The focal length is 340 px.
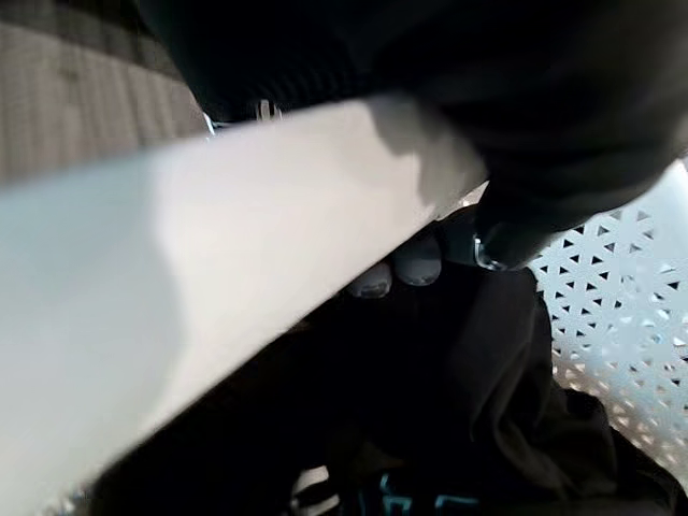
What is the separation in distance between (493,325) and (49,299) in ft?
0.384

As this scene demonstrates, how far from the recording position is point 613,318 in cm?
18.3

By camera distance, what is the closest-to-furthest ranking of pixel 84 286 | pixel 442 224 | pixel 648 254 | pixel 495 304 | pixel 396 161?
pixel 84 286 → pixel 396 161 → pixel 442 224 → pixel 495 304 → pixel 648 254

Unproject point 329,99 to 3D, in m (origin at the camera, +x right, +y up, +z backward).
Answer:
(-0.004, 0.032, -0.061)

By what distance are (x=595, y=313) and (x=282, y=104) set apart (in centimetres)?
20.0

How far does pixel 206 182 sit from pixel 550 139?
5.1 centimetres

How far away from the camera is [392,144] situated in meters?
0.062

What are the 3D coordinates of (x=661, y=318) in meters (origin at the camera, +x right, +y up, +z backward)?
(0.157, -0.021, -0.171)

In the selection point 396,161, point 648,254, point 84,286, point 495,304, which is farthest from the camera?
point 648,254

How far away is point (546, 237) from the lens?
77 mm

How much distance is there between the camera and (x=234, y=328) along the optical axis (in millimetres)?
50

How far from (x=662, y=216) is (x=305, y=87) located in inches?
7.15

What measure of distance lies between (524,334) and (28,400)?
0.132m

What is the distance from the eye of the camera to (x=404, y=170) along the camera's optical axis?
65 mm

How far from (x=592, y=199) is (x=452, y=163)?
2.7cm

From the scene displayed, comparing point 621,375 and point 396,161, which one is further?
point 621,375

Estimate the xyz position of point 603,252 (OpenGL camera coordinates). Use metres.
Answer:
(0.130, 0.013, -0.175)

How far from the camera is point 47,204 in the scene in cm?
3.6

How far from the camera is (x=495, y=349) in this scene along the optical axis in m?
0.119

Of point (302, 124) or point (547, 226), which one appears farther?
point (547, 226)

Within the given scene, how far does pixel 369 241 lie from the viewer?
6.5 centimetres

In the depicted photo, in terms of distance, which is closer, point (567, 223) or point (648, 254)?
point (567, 223)

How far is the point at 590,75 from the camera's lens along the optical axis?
0.043 meters
